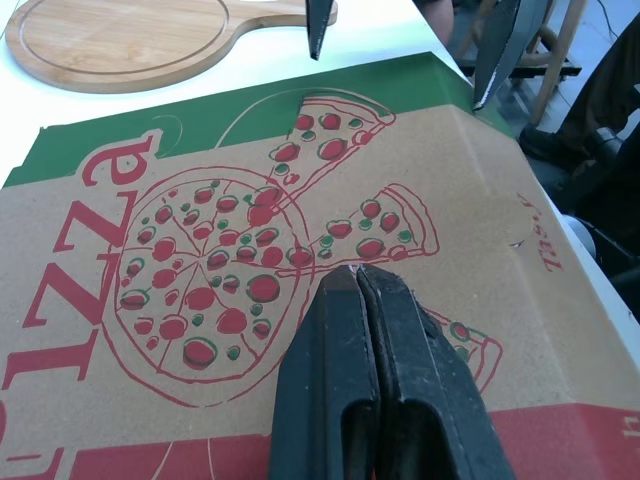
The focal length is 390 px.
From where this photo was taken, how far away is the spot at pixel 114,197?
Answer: Somewhere near 17.1 cm.
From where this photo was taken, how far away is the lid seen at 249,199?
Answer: Somewhere near 15.5 cm.
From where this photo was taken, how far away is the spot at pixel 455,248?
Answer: Somewhere near 12.4 cm.
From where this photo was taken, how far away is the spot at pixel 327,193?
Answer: Somewhere near 14.9 cm.
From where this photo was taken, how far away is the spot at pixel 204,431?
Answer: Somewhere near 10.6 cm.
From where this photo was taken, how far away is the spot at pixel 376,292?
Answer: Somewhere near 7.8 cm.
